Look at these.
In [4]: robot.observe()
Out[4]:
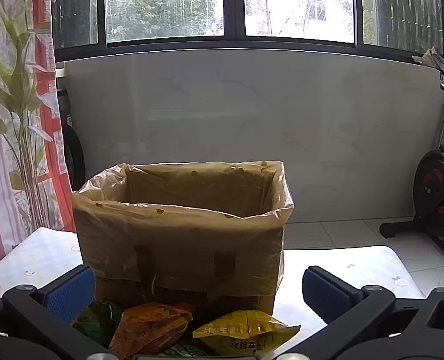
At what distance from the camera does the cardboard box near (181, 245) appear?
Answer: 0.41 meters.
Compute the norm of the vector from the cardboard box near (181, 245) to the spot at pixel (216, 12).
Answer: 1.57 meters.
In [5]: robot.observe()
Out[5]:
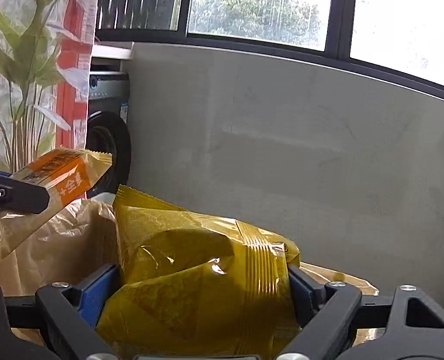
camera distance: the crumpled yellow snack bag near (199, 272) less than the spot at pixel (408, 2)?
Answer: Yes.
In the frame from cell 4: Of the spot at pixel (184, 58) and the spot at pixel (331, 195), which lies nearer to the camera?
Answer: The spot at pixel (184, 58).
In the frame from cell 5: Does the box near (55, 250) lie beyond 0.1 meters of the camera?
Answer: Yes.
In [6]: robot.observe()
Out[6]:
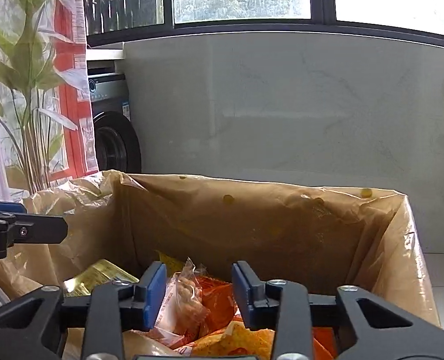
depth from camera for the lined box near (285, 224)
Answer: 0.28 meters.
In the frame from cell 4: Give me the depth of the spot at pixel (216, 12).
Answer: 1.62 meters.
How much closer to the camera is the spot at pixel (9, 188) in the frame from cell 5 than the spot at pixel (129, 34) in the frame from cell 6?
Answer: 1.31 meters.
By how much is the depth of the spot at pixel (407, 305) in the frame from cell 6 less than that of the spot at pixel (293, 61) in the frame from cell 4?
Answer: 1.45 meters.
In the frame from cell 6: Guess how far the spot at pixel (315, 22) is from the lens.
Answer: 1.32 meters.
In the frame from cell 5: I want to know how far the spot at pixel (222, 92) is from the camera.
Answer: 1.36 meters.
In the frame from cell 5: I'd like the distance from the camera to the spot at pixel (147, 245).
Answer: 0.13 meters.
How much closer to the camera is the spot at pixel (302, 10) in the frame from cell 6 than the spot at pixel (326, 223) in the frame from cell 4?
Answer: 0.58 meters.
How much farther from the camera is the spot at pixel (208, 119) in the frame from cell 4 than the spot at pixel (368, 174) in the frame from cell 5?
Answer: 0.37 meters.
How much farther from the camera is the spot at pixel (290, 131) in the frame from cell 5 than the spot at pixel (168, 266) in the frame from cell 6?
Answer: 1.02 meters.
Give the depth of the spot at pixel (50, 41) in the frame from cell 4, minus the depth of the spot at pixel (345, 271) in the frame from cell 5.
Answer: -0.59 meters.
